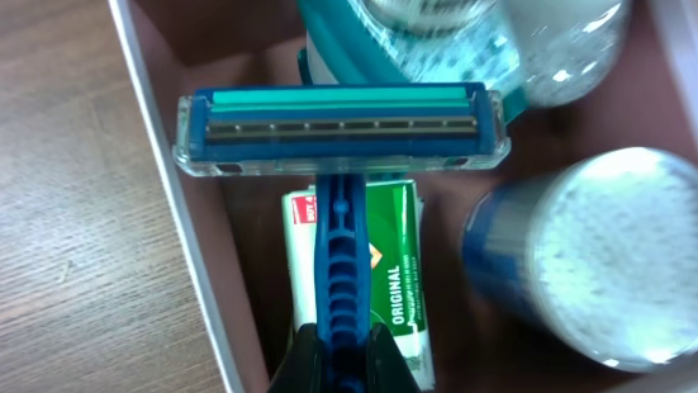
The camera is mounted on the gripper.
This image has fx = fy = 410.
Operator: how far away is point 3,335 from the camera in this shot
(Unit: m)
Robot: Its depth is about 0.20 m.
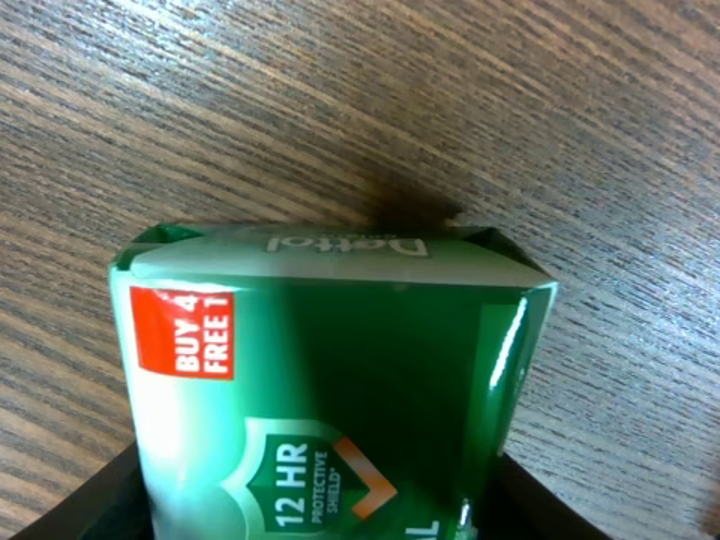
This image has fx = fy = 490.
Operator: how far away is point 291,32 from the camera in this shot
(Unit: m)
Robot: Its depth is about 0.07 m.
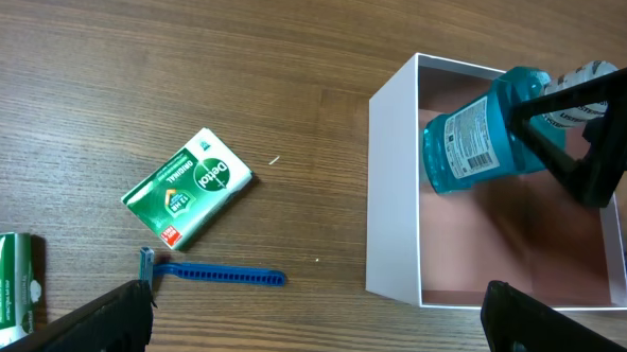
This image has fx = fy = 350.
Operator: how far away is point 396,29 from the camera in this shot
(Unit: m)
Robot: Its depth is about 0.38 m.
